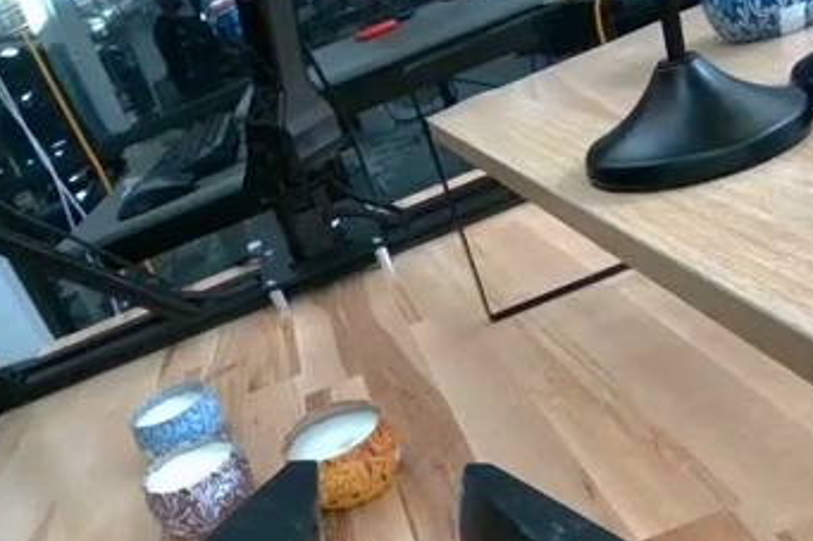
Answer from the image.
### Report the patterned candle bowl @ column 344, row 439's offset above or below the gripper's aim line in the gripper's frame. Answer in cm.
13 centimetres down

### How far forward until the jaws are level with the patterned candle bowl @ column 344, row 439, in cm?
27 centimetres

